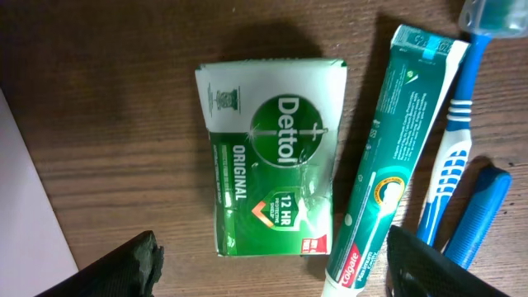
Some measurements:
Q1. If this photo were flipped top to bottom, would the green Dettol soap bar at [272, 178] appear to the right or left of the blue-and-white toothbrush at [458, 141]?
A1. Left

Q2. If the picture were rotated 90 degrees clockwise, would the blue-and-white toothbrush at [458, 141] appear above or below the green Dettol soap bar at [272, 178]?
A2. Below

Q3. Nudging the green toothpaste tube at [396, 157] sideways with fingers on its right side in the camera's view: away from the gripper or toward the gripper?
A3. Toward the gripper

